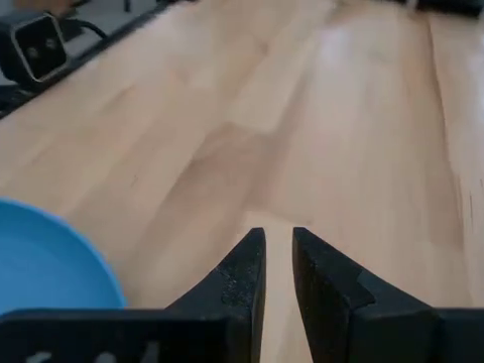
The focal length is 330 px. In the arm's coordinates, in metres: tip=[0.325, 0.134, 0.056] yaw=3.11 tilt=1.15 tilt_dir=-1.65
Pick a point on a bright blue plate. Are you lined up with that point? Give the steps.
Bright blue plate: at (14, 262)
Going straight down, the gripper lands at: (258, 324)
Offset right in the picture ≈ -0.120 m
Offset up in the picture ≈ 0.019 m
Picture right, in the arm's axes = (cos(yaw), sin(yaw)) = (cos(3.11), sin(3.11)) = (-1.000, 0.032)
Picture up, in the arm's axes = (-sin(yaw), cos(yaw)) = (-0.032, -1.000)
Move = offset right × picture right + offset up × picture up = -0.120 × (-1.000, 0.032) + 0.019 × (-0.032, -1.000) = (0.119, -0.023) m
Goal = tip + move = (0.325, 0.134) + (0.119, -0.023) = (0.444, 0.111) m
Length of the move = √(0.119² + (-0.023)²) = 0.121 m
Lined up (within 0.02 m)? 0.121 ≥ 0.02, so no
